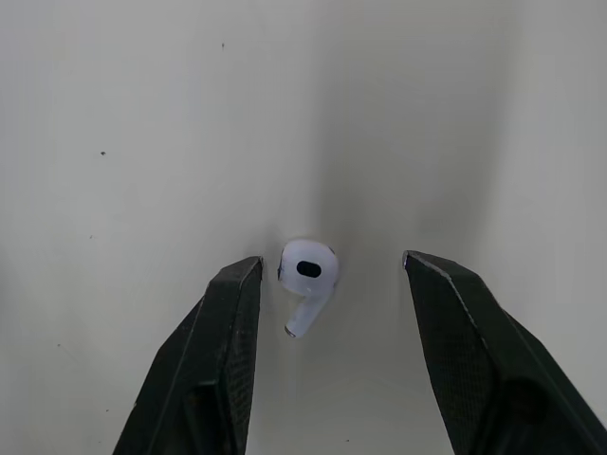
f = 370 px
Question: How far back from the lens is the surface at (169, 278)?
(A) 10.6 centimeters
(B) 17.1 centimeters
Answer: A

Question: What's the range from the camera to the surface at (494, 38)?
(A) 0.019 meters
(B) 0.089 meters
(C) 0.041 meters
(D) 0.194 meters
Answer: B

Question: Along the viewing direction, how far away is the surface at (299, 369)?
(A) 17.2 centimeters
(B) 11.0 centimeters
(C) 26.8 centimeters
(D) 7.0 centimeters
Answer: B

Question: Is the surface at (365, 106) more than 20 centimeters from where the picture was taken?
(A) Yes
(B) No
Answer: B

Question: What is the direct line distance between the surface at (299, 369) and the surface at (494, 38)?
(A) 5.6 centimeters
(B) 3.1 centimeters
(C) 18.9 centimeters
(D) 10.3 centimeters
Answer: D

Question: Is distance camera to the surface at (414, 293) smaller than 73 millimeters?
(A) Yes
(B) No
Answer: B

